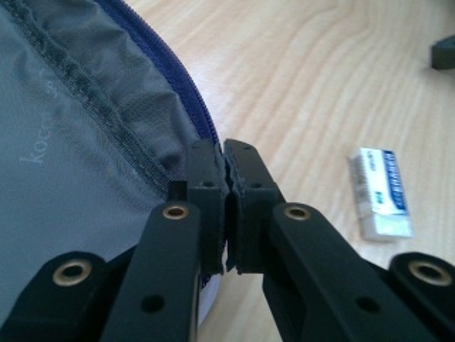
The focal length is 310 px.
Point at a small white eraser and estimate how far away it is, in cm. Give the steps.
Position in the image: (384, 217)
Edges: (368, 148), (389, 240)
Size in the image = √((389 − 368)² + (240 − 148)²) = 94 px
Real size ≈ 4.4 cm
Depth = focal length × real size ÷ size in the image = 310 × 4.4 ÷ 94 = 14.5 cm
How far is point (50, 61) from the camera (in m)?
0.155
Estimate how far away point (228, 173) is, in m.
0.100
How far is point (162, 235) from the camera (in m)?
0.067
